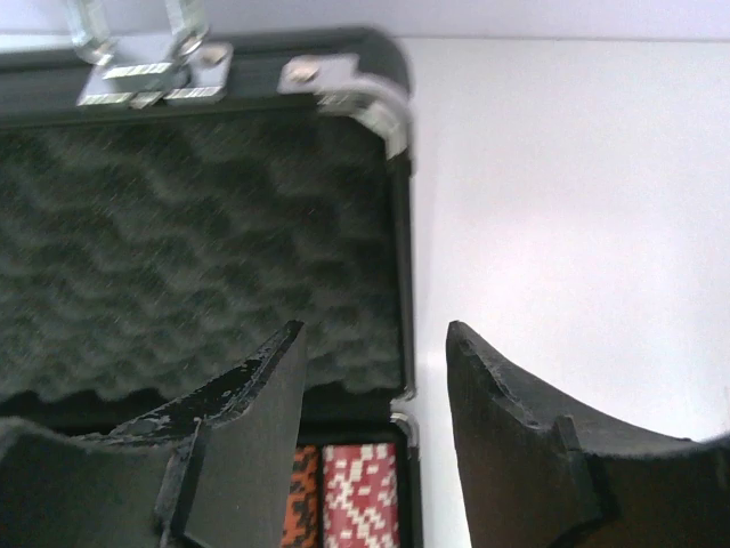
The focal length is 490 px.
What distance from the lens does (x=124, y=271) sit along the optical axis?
0.17m

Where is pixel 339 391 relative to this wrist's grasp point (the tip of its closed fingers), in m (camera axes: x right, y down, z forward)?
(-0.017, 0.047, 0.119)

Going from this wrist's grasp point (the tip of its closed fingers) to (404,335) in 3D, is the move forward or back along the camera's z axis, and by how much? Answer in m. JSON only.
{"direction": "forward", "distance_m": 0.058}

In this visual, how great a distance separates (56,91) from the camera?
0.362 feet

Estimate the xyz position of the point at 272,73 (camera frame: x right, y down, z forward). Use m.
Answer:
(-0.019, -0.041, 0.101)

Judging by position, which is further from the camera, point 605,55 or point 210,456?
point 605,55

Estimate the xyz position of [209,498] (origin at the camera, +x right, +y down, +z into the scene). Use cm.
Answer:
(-2.0, 2.9, 6.4)

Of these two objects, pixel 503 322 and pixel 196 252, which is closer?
pixel 196 252

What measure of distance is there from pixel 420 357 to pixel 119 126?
23.4 centimetres

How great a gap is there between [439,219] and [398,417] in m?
0.14

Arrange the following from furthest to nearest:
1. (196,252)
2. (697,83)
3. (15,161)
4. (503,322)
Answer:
(697,83) → (503,322) → (196,252) → (15,161)

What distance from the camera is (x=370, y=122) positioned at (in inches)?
4.18

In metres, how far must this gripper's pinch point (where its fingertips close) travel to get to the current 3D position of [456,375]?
0.03

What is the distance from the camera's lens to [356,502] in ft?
0.81

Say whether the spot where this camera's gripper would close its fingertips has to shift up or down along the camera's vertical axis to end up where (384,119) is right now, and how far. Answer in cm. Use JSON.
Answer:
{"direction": "up", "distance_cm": 5.0}

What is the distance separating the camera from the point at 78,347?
0.754ft

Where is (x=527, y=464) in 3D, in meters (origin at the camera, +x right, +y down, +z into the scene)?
(0.023, 0.027, 0.068)

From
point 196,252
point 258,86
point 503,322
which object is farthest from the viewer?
point 503,322

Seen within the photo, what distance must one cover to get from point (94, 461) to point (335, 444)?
0.759 ft

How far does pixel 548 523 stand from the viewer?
6.1cm

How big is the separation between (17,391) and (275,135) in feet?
0.82

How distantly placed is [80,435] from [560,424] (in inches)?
11.30

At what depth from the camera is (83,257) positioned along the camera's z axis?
16.6 centimetres

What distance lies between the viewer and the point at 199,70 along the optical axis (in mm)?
103

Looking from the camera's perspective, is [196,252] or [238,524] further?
[196,252]

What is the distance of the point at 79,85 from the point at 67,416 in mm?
231

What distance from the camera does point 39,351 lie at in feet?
0.75
